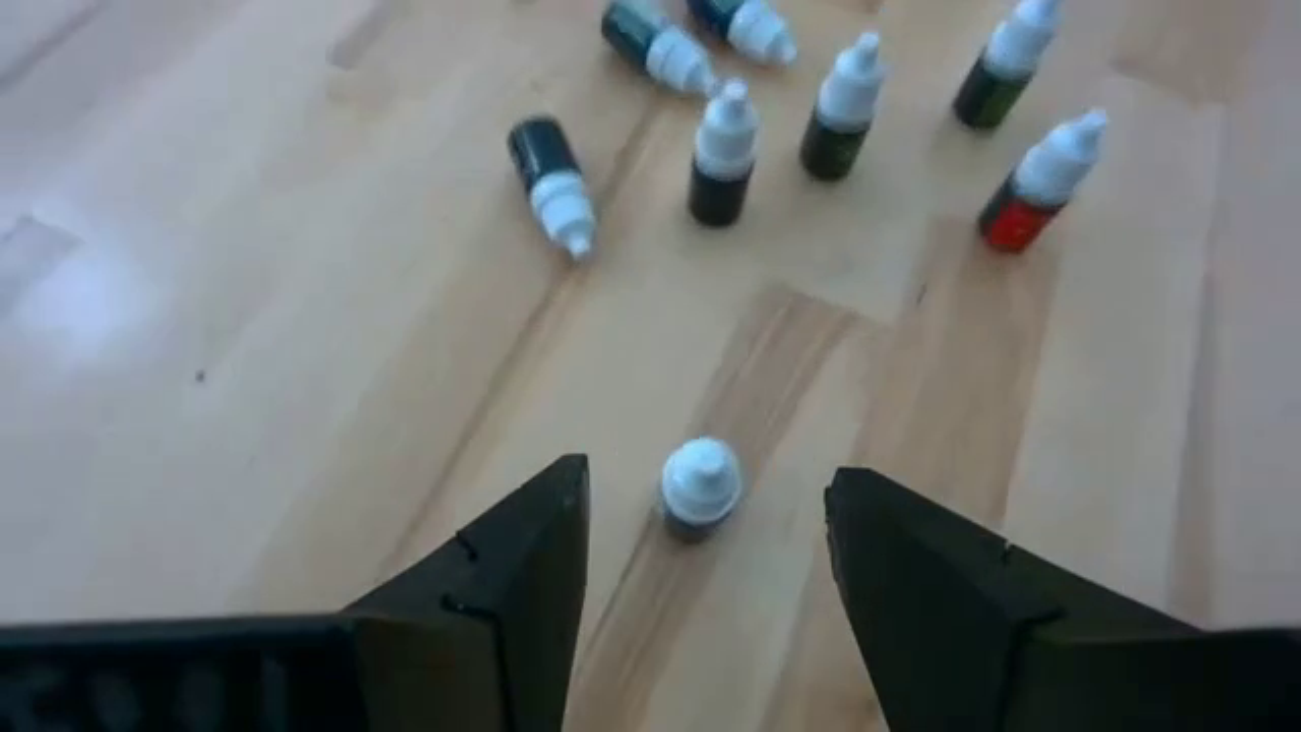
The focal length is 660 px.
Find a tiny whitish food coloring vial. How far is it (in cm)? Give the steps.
Position in the image: (549, 171)
Endpoints: (530, 199), (581, 178)
Size in the image = sqrt((581 - 530)^2 + (199 - 178)^2) = 55 px
Real size: about 1.6 cm
Depth = focal length * real size / size in the image = 660 * 1.6 / 55 = 19.2 cm
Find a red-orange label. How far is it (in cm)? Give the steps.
Position in the image: (1023, 220)
Endpoints: (998, 248), (1031, 208)
Size in the image = sqrt((1031 - 998)^2 + (248 - 208)^2) = 52 px
Real size: about 1.6 cm
Depth = focal length * real size / size in the image = 660 * 1.6 / 52 = 20.3 cm
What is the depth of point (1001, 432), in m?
0.186
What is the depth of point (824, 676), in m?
0.160
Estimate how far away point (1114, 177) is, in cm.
22.4
